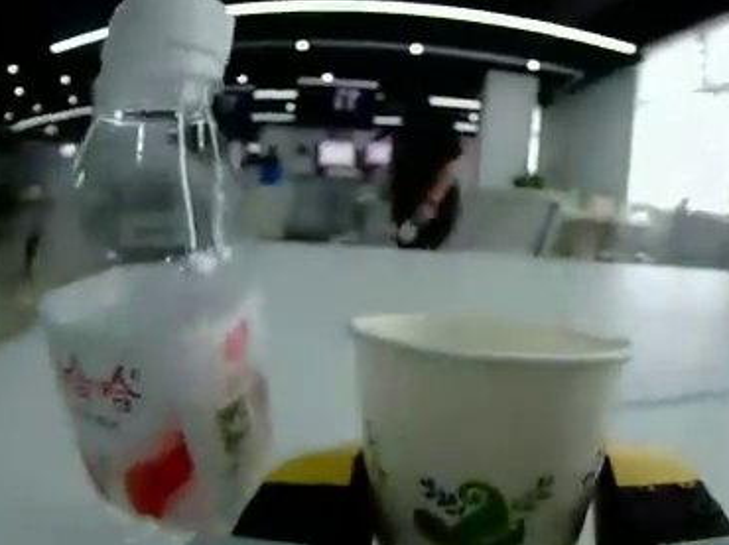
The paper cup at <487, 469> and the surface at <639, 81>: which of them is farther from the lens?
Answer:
The surface at <639, 81> is further away.
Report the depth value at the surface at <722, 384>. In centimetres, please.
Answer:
It's 23.5 cm away.
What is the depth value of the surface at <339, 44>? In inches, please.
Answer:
Its depth is about 181.8 in.
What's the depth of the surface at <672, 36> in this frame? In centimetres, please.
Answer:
266.9 cm, roughly.
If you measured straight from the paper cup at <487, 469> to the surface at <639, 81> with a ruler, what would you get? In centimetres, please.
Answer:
Roughly 474.4 cm in a straight line.
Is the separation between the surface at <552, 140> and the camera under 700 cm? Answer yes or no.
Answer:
yes
